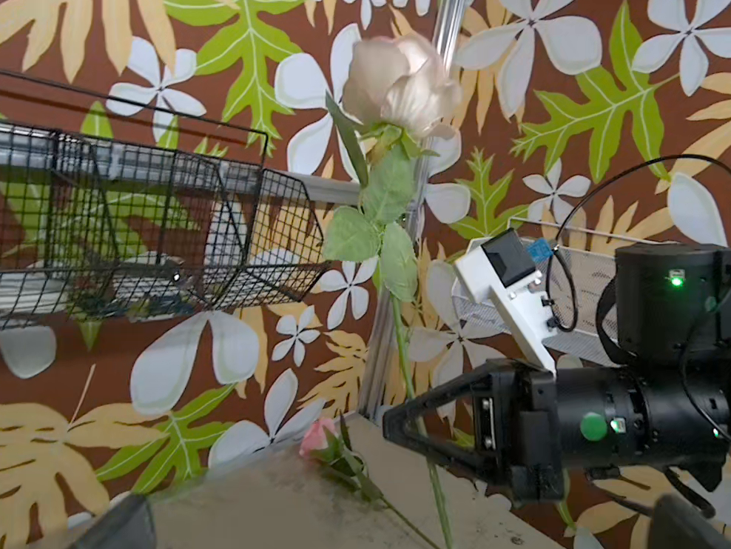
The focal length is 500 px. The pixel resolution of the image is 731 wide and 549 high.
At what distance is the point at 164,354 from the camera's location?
640 millimetres

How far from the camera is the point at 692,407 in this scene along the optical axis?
10.93 inches

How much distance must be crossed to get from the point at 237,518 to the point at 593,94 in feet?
2.379

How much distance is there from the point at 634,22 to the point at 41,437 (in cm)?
87.4

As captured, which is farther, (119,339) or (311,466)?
(311,466)

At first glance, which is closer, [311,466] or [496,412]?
[496,412]

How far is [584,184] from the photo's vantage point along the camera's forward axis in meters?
0.714

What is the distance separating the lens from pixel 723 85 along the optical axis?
58.9 cm

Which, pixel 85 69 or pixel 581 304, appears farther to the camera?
pixel 581 304

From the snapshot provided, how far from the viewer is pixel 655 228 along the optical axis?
0.652m

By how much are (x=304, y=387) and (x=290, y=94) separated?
449 mm

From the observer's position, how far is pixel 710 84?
1.961 feet

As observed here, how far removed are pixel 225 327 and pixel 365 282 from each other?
28.9 centimetres

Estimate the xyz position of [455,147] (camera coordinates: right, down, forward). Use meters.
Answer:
(0.163, -0.214, 0.864)

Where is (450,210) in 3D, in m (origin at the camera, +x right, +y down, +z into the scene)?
(0.155, -0.110, 0.876)

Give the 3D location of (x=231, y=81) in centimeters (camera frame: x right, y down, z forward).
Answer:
(-15.6, -21.5, 58.8)

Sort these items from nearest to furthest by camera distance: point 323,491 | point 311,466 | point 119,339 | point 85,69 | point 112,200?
1. point 85,69
2. point 112,200
3. point 119,339
4. point 323,491
5. point 311,466

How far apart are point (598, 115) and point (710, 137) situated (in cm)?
14.9

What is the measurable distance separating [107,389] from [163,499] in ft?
0.499

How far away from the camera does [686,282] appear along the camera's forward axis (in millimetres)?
266

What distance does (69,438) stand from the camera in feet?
1.916

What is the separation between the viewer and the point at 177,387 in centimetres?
66.8

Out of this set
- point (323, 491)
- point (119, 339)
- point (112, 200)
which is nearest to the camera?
point (112, 200)
